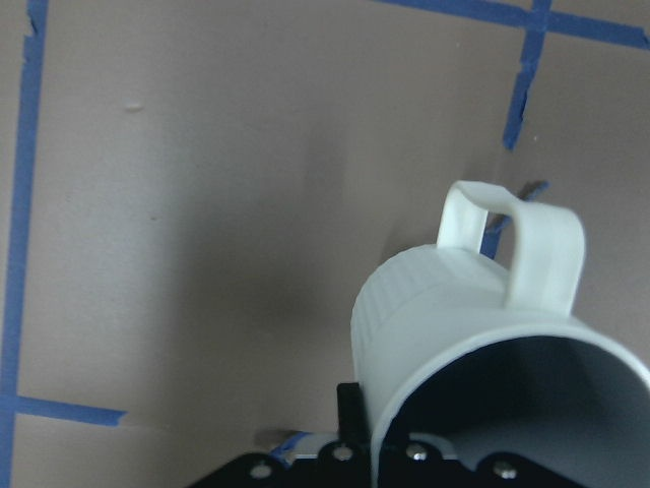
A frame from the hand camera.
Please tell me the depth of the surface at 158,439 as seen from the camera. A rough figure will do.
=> 0.26 meters or so.
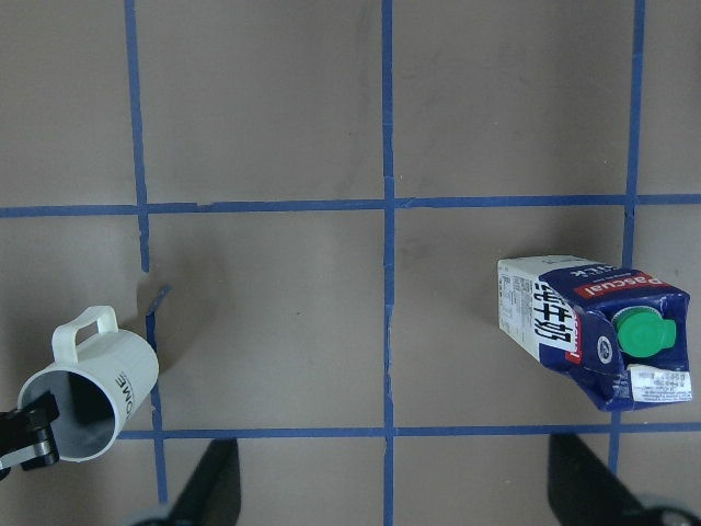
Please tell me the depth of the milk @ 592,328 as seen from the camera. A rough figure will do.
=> 0.35 meters or so.
